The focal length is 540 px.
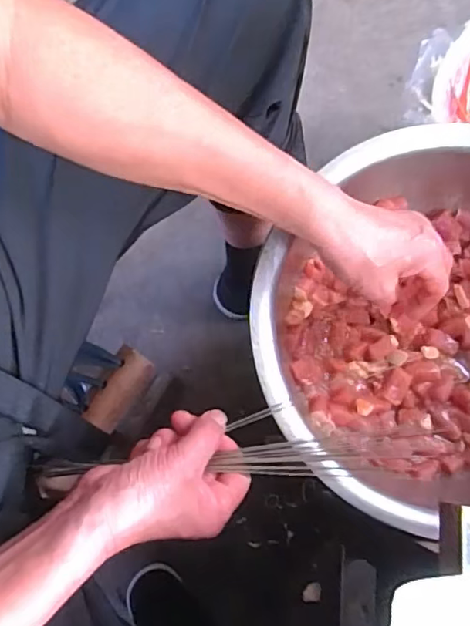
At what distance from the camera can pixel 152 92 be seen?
1.023ft

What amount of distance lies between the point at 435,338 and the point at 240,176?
0.867 feet

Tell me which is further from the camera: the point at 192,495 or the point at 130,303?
the point at 130,303

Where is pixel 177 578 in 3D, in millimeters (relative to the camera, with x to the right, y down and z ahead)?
(-74, 340, 686)

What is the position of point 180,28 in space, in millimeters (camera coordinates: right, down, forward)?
(-34, -176, 339)

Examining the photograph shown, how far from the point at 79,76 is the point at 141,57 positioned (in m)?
0.041

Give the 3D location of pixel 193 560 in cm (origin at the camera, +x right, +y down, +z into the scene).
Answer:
(-5.6, 32.6, 70.9)

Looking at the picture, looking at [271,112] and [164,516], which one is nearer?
[164,516]

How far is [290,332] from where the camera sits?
0.493 m

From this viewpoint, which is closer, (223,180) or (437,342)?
(223,180)

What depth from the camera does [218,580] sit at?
2.314ft

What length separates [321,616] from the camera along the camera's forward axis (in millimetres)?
687

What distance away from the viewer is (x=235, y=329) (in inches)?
30.92

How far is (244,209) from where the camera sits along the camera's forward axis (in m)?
0.370

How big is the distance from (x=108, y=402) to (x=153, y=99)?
9.87 inches

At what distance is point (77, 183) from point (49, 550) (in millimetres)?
237

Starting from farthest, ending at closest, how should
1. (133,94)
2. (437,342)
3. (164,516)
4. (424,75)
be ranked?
(424,75), (437,342), (164,516), (133,94)

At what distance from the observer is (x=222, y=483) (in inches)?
15.13

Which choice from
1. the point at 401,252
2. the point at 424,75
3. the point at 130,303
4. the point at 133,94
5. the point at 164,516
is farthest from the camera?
the point at 130,303

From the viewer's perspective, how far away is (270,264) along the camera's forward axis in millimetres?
430

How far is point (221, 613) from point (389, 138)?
60.5 cm

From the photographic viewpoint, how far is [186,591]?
69.8cm

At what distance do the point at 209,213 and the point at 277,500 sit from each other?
0.415 m
